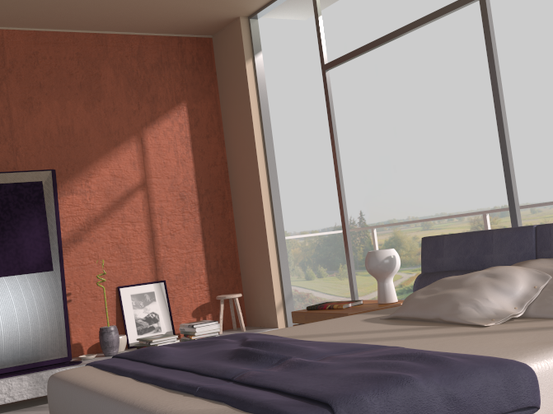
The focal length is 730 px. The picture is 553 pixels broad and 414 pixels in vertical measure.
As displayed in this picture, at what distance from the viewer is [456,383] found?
2.12 meters

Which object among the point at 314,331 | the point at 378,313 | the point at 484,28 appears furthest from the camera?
the point at 484,28

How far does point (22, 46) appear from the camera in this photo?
6248 mm

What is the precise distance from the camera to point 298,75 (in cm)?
2381

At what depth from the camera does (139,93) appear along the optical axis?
6.77 m

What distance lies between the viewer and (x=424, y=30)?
23310mm

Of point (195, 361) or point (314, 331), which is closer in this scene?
point (195, 361)

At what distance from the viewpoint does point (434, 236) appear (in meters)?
4.41

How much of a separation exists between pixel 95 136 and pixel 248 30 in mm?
1725

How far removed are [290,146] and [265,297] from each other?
17243mm

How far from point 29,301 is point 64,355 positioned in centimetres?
50

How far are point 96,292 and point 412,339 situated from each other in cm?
399

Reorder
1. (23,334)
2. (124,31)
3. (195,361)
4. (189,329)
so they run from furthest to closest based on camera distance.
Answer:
(124,31) → (189,329) → (23,334) → (195,361)

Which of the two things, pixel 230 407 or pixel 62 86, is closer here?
pixel 230 407

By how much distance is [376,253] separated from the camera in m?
4.62

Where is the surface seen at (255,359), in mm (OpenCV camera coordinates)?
(-78, 549, 2630)

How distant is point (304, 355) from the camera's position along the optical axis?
2.69 meters

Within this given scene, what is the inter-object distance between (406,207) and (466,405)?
21381 millimetres

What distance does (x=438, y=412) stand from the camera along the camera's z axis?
6.76 ft

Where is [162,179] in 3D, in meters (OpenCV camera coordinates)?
(-1.07, -0.25, 6.80)

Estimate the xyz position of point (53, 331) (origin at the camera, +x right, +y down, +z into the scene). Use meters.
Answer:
(-1.75, 0.98, 5.66)

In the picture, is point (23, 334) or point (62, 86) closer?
point (23, 334)

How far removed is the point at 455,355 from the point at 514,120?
2177 cm
